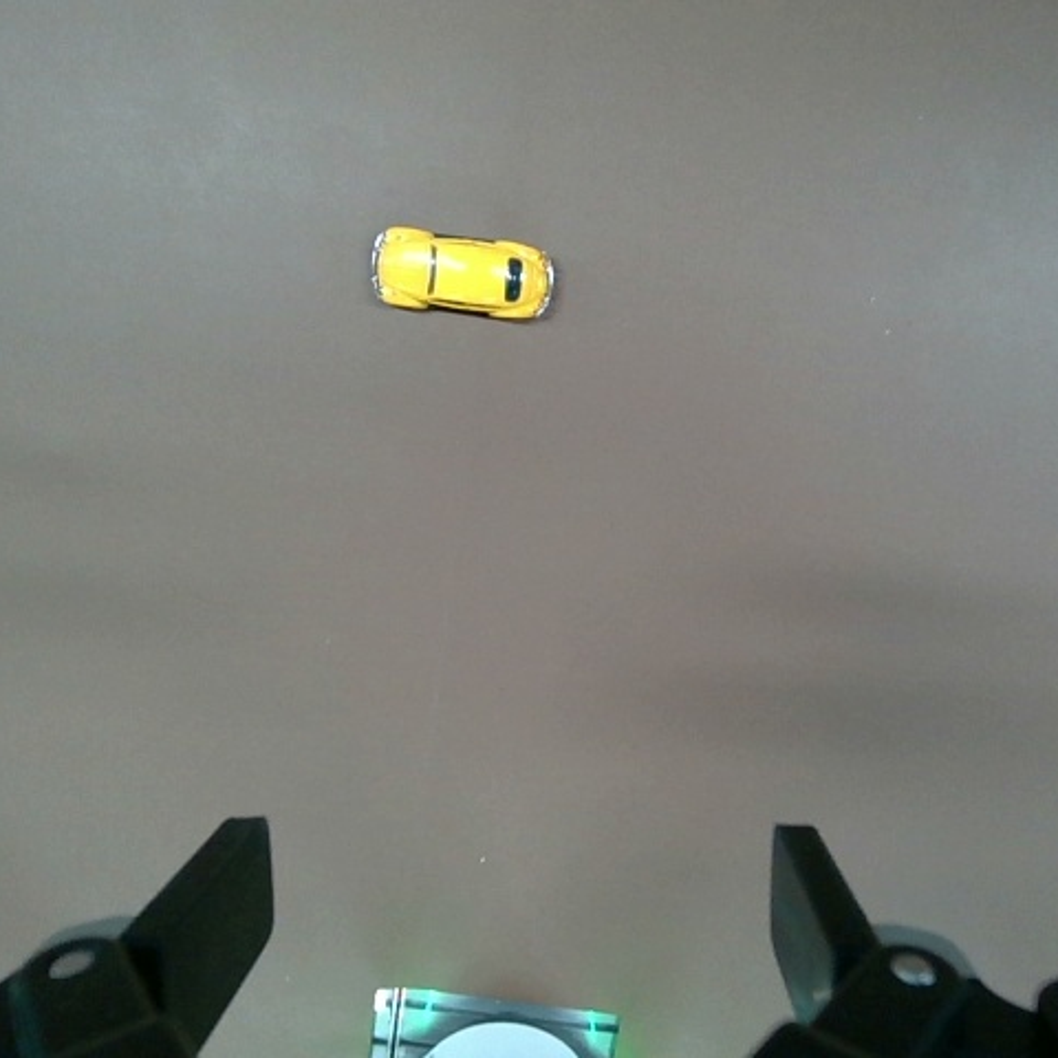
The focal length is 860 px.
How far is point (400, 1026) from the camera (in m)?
0.69
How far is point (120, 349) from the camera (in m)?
0.56
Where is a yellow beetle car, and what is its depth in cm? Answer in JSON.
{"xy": [459, 274], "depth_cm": 51.8}
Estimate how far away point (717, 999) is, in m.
0.68
